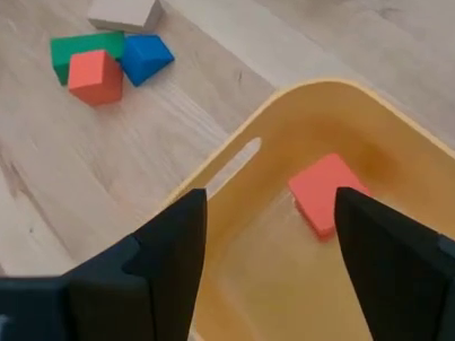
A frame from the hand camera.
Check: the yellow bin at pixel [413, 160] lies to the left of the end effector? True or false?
False.
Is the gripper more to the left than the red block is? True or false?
True.
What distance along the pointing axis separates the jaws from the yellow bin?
5.9 cm.
